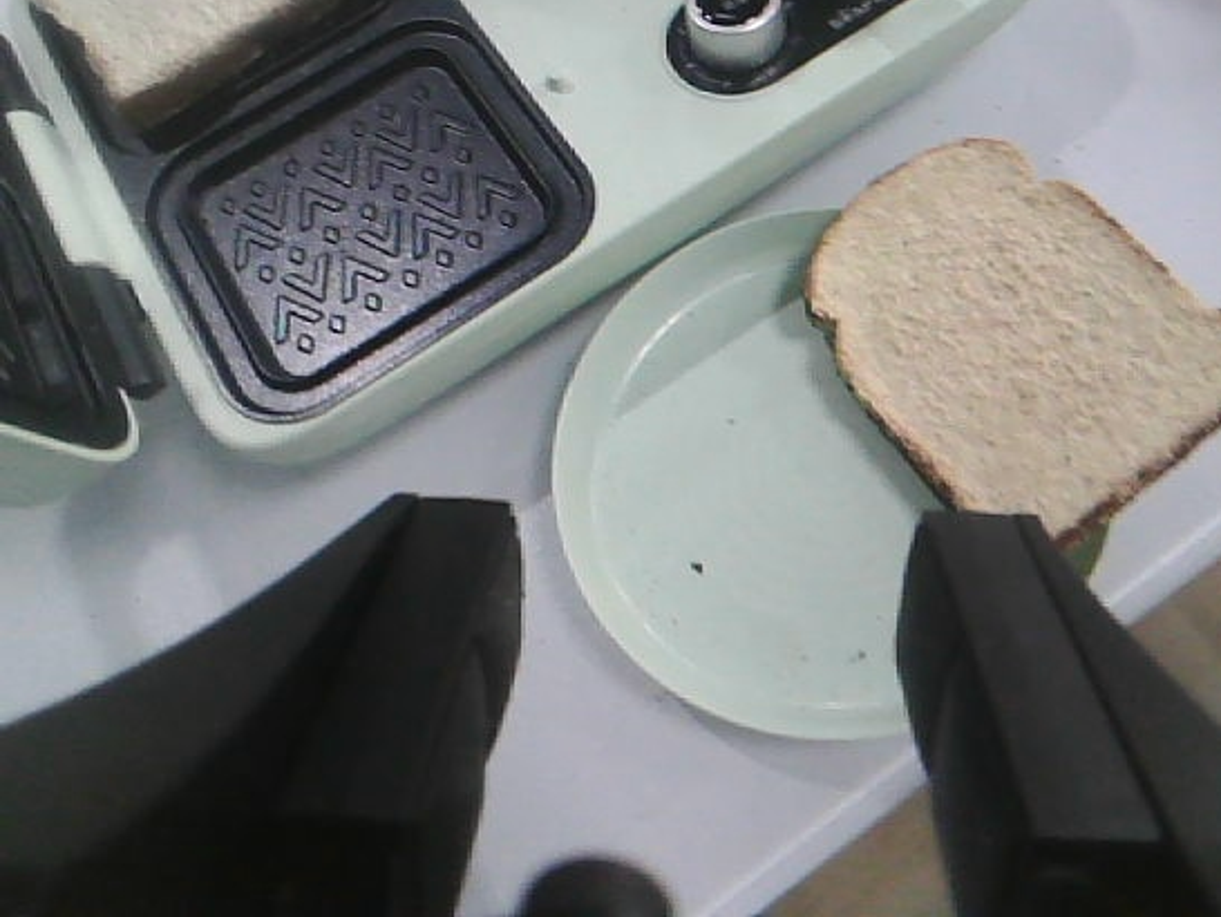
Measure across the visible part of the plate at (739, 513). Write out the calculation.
Physical size ≈ 16.8 cm
Edge pixels: (658, 269), (828, 737)
Size in the image = √((828 − 658)² + (737 − 269)²) = 498 px
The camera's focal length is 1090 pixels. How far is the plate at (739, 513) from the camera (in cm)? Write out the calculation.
Distance from the camera = focal length × physical size / size in the image = 1090 × 16.8 / 498 = 36.8 cm
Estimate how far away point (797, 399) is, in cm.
39.0
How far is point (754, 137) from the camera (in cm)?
37.2
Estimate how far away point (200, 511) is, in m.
0.40
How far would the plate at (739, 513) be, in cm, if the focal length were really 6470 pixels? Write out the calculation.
Distance from the camera = focal length × physical size / size in the image = 6470 × 16.8 / 498 = 218.3 cm
